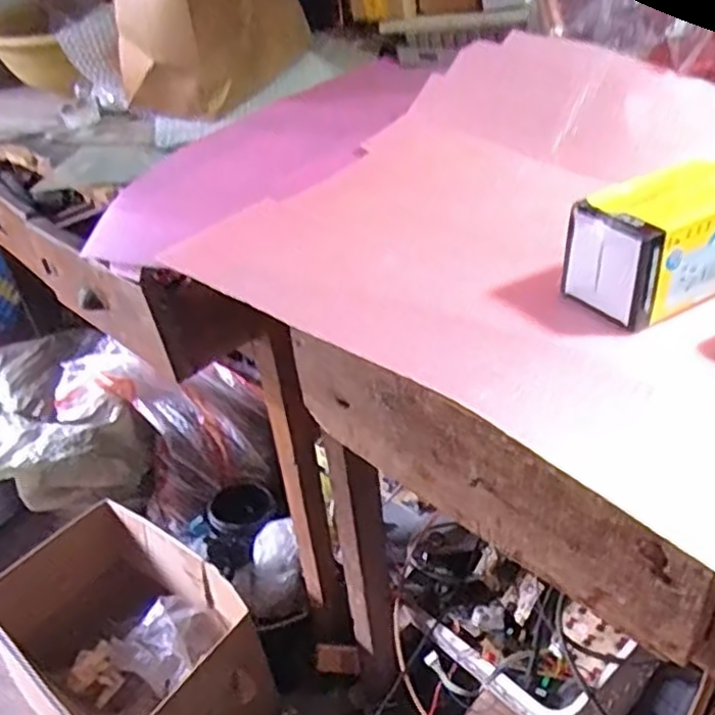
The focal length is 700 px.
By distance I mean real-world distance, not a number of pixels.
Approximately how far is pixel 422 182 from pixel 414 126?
10.8 centimetres

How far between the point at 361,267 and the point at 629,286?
0.189m

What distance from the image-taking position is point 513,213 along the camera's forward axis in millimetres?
563

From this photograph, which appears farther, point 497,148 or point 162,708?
point 162,708

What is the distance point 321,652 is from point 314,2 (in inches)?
39.89

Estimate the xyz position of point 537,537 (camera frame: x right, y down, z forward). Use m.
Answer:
(0.134, 0.134, 0.515)

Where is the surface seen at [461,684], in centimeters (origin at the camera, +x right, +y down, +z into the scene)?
(12.7, 39.9, 84.6)

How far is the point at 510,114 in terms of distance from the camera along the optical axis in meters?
0.659

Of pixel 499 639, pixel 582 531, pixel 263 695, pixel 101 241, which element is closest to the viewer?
pixel 582 531

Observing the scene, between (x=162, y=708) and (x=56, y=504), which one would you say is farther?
(x=56, y=504)

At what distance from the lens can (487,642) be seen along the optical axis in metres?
0.844

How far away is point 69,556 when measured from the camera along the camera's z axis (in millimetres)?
1101

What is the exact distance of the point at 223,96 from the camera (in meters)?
0.885

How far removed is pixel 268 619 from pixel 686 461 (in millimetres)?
928

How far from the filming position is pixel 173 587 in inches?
42.22

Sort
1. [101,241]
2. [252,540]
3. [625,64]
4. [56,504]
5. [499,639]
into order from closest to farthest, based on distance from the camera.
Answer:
1. [625,64]
2. [101,241]
3. [499,639]
4. [252,540]
5. [56,504]

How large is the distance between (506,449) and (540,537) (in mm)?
77

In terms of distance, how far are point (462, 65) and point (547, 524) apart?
46.5cm

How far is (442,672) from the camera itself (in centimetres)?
82.4

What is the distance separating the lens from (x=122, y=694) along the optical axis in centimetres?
104.5

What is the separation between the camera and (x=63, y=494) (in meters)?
1.271

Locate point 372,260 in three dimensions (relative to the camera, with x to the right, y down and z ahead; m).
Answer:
(0.011, -0.071, 0.522)

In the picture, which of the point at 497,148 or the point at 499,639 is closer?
the point at 497,148
